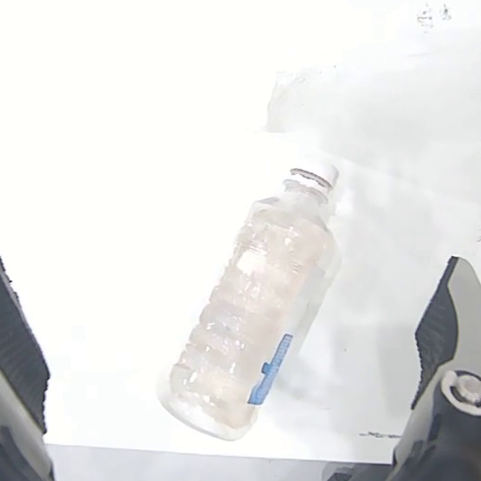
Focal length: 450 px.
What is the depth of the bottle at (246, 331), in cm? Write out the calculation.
Physical size ≈ 18.0 cm
Opposite edges: (196, 428), (333, 167)
Size in pixels = sqrt((333 - 196)^2 + (428 - 167)^2) = 295 px
Distance from the camera = focal length * physical size / size in pixels = 450 * 18.0 / 295 = 27.5 cm
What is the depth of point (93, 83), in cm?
36.9
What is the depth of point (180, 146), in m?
0.348
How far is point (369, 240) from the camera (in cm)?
31.3
